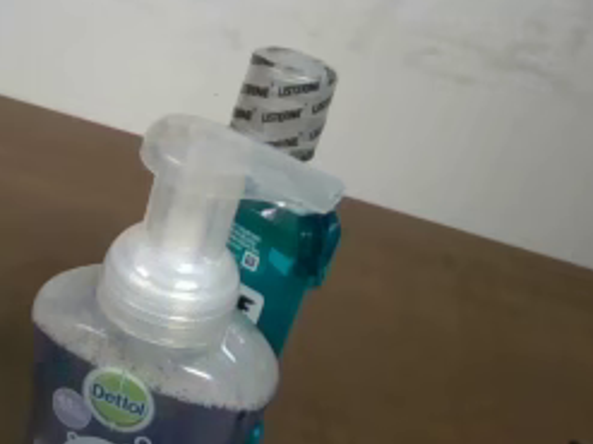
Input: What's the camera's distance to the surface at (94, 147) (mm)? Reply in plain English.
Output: Along the camera's viewing axis, the surface at (94, 147) is 588 mm out.
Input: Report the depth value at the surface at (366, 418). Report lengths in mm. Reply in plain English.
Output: The image puts the surface at (366, 418) at a depth of 406 mm.
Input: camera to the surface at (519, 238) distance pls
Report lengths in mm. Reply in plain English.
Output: The surface at (519, 238) has a depth from the camera of 668 mm.
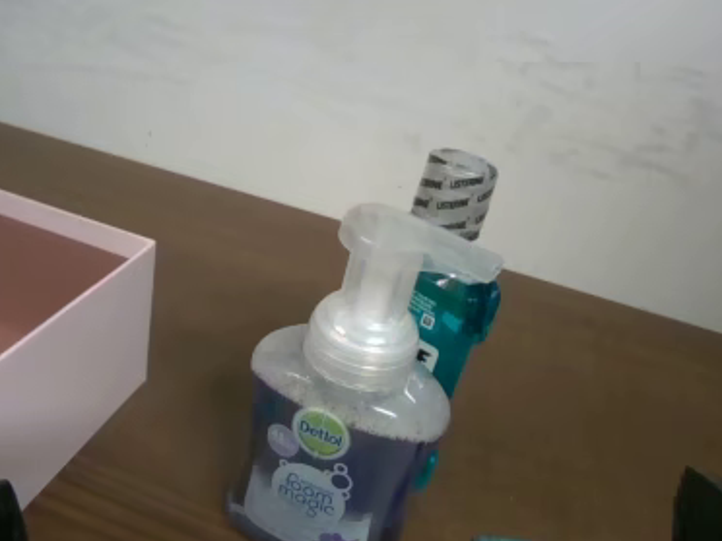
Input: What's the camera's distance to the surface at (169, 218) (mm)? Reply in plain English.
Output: Along the camera's viewing axis, the surface at (169, 218) is 560 mm out.
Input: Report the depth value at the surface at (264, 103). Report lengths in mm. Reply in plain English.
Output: The image puts the surface at (264, 103) at a depth of 615 mm.
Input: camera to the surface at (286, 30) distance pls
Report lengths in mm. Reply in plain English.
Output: The surface at (286, 30) has a depth from the camera of 583 mm.
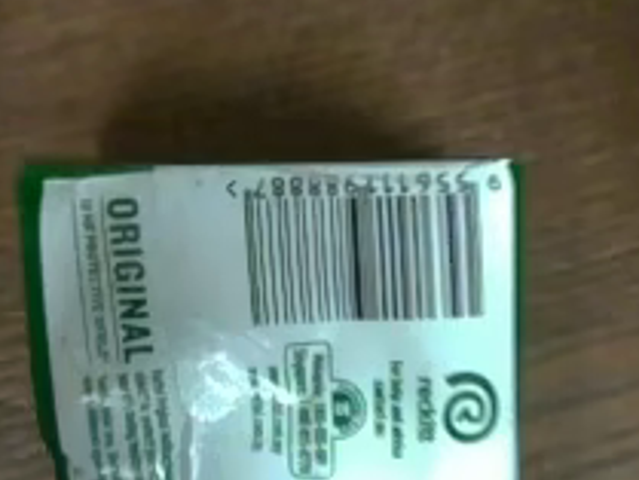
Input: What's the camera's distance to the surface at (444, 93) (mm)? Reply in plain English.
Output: Along the camera's viewing axis, the surface at (444, 93) is 135 mm out.
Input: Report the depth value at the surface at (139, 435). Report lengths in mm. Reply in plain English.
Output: The image puts the surface at (139, 435) at a depth of 112 mm.
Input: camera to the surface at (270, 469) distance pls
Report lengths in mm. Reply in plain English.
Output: The surface at (270, 469) has a depth from the camera of 110 mm.
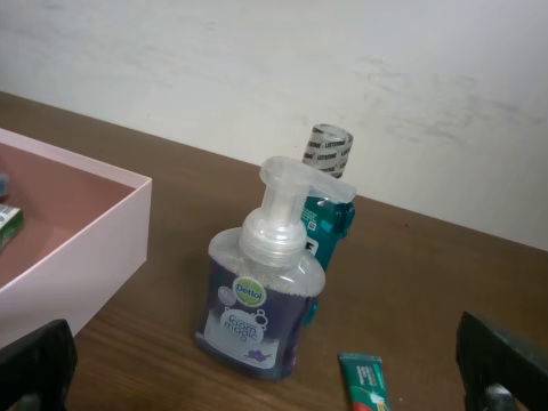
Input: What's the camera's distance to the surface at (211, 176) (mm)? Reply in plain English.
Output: Along the camera's viewing axis, the surface at (211, 176) is 563 mm out.
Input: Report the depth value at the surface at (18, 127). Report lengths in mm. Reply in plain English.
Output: The image puts the surface at (18, 127) at a depth of 554 mm.
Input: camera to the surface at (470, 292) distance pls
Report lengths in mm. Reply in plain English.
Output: The surface at (470, 292) has a depth from the camera of 453 mm.
